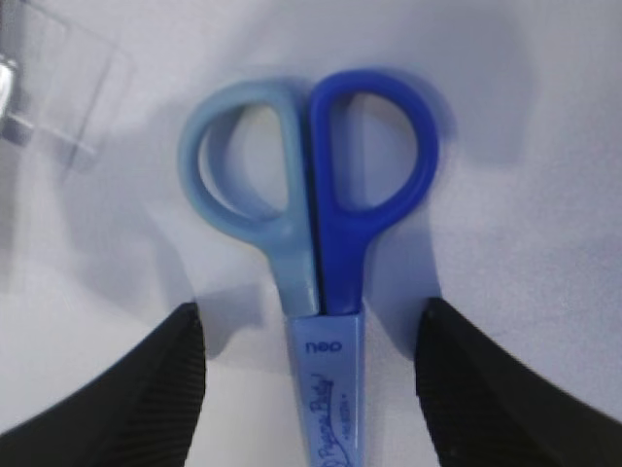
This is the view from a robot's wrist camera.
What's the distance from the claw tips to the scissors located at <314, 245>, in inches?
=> 0.9
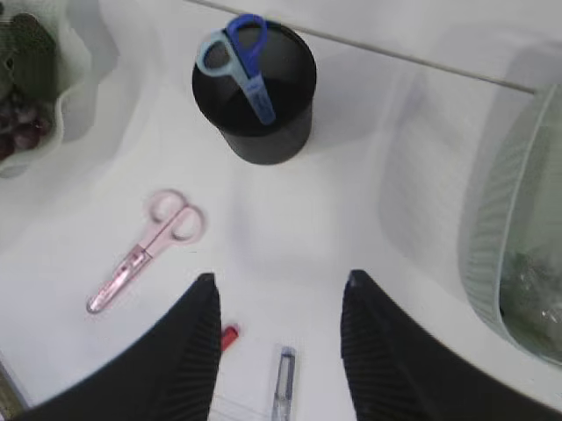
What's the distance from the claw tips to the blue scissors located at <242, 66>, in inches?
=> 8.5
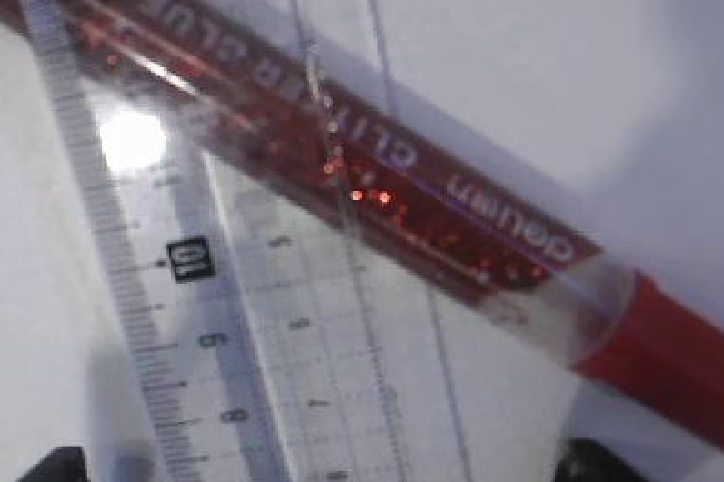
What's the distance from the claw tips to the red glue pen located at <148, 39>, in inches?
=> 2.4
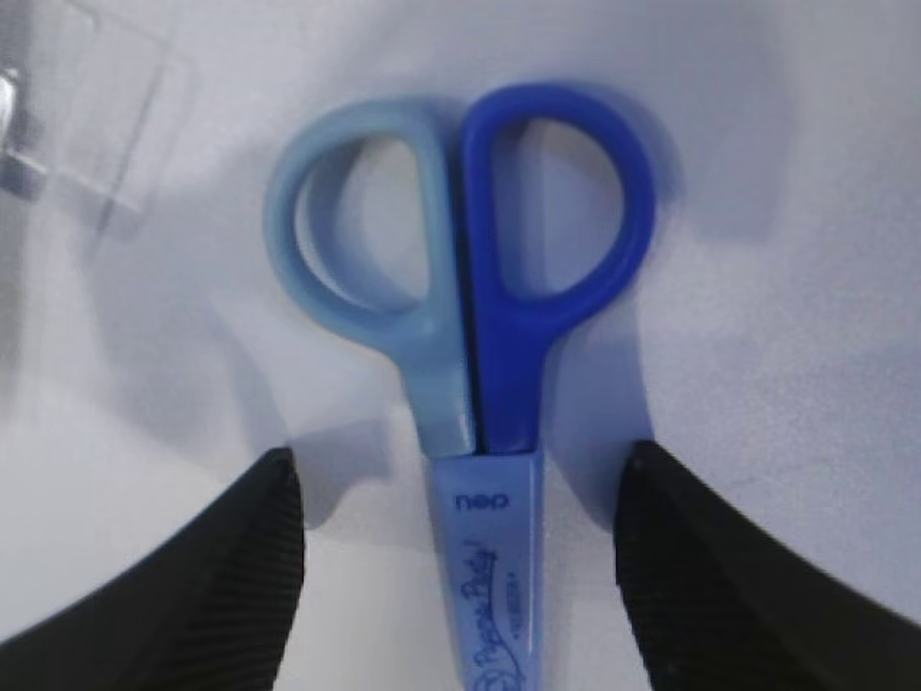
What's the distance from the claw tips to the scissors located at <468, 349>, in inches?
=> 1.0
